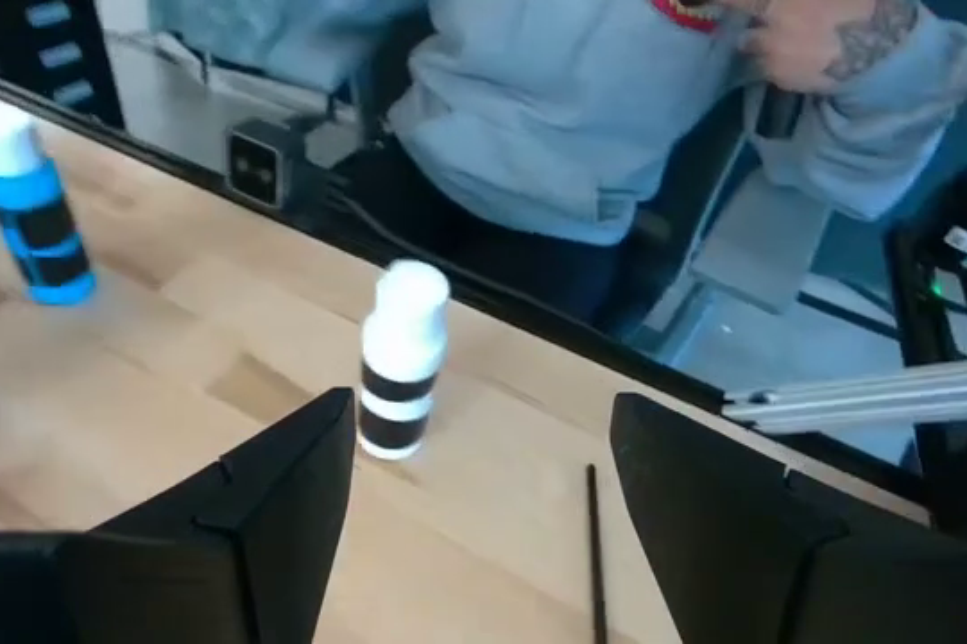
Suppose the image is mirrored so that its top and bottom trade places. Is the small teal bottle @ (17,177) then on the left or right side?
left
If you were moving the small teal bottle @ (17,177) instead, would you move it left or right, as the camera sees it, to put it dead centre?
right
If someone viewed this photo upside down, would the white-capped bottle @ (403,330) look higher than the small teal bottle @ (17,177) to them?
yes
In image coordinates where y increases downward, which object has the bigger y value: the small teal bottle @ (17,177) or the white-capped bottle @ (403,330)?
the white-capped bottle
